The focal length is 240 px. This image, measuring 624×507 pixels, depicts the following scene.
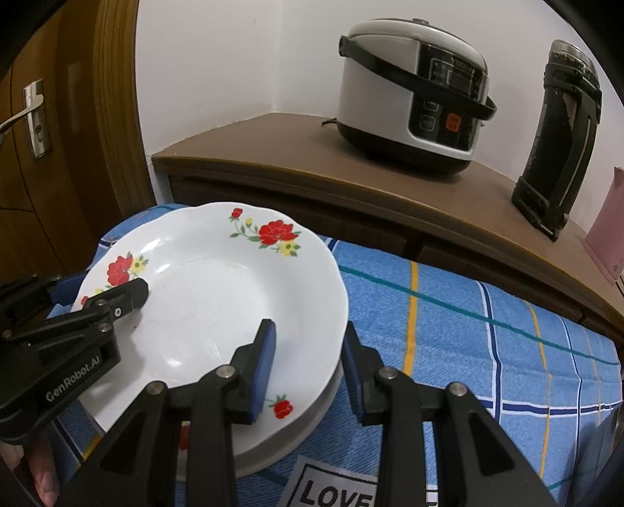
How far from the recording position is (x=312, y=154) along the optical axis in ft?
0.885

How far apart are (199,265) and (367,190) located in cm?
16.1

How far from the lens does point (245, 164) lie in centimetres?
24.2

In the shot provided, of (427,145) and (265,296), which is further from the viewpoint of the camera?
(427,145)

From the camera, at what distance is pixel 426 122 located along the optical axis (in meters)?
0.200

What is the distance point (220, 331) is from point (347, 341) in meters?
0.075

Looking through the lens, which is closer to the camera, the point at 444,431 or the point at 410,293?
the point at 444,431

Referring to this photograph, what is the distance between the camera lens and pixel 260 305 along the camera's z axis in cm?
14.4

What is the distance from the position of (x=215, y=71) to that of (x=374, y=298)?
44.3 centimetres

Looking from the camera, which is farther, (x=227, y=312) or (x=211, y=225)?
(x=211, y=225)

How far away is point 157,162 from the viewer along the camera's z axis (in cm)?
27.5

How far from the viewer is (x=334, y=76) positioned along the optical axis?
16.88 inches

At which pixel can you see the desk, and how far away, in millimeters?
(312, 156), 263 millimeters

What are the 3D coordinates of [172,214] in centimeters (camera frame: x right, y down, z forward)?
(-10.4, -4.2, 16.8)

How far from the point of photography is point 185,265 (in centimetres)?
16.2

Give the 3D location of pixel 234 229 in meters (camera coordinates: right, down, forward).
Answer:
(-0.051, -0.028, 0.171)

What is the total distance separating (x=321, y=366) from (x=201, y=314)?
85mm

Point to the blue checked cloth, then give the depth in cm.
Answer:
[467, 335], 14.8 cm

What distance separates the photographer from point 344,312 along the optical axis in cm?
11.3

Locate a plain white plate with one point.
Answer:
(312, 413)
